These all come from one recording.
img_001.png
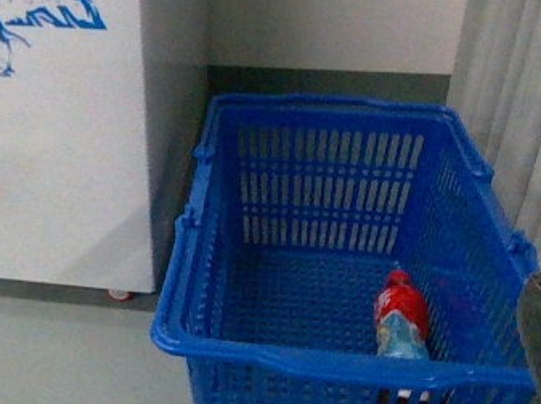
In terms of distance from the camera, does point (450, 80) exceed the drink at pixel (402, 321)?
Yes
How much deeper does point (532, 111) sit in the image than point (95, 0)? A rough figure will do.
10in
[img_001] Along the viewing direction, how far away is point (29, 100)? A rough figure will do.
25in
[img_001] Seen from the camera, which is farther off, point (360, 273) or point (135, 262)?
Point (360, 273)
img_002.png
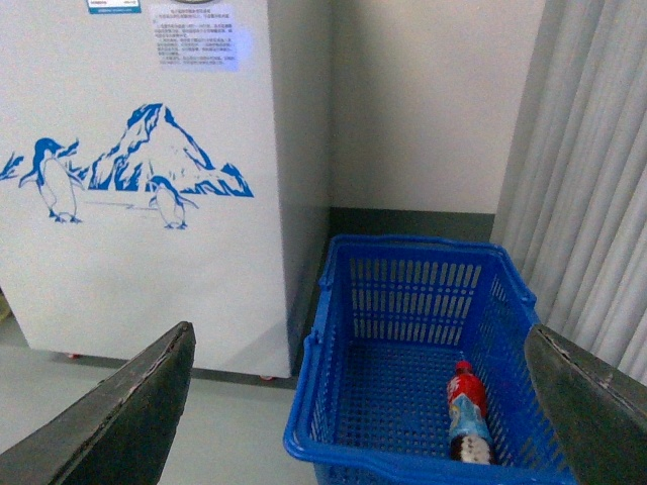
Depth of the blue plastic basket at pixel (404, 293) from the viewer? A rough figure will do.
31in
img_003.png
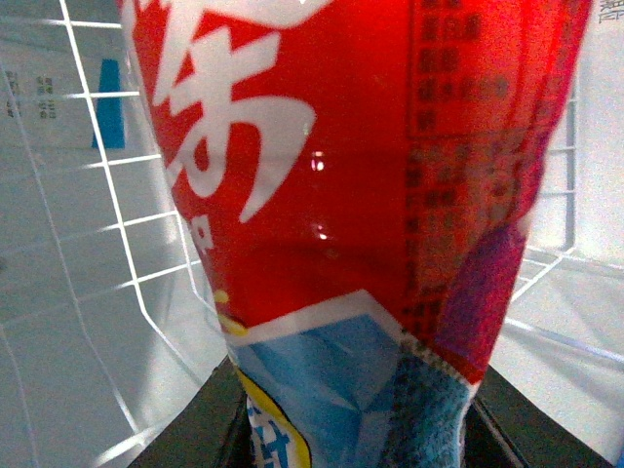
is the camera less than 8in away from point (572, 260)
No
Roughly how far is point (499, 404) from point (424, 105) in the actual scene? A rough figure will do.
2in
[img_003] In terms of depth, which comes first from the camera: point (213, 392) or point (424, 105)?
Point (424, 105)
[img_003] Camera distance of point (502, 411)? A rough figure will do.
3in
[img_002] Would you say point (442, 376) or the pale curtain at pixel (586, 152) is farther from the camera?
Point (442, 376)
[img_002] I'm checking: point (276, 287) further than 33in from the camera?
No
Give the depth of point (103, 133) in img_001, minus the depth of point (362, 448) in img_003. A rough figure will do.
24in
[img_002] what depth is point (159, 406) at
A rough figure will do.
3in
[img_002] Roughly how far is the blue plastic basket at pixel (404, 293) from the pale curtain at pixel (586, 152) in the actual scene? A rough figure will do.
15in
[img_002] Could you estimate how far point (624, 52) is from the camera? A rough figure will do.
20in
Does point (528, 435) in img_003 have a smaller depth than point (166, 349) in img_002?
Yes
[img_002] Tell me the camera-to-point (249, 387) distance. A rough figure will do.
30in
